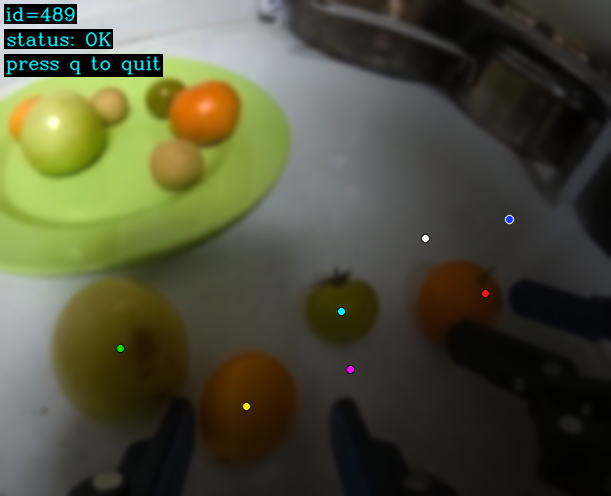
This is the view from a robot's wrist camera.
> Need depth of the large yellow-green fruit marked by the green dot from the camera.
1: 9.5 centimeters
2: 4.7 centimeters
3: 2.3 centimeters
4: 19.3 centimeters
1
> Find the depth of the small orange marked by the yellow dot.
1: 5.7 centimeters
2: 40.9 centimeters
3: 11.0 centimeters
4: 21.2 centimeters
3
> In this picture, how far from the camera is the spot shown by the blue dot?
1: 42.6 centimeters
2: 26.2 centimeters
2
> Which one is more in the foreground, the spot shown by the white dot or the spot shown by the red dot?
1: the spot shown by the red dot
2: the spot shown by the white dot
1
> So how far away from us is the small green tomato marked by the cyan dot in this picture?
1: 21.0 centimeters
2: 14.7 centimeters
2
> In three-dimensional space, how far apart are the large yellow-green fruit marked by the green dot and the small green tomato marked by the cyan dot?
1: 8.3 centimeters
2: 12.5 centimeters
1
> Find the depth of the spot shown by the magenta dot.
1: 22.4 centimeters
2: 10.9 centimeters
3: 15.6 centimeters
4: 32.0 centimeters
3
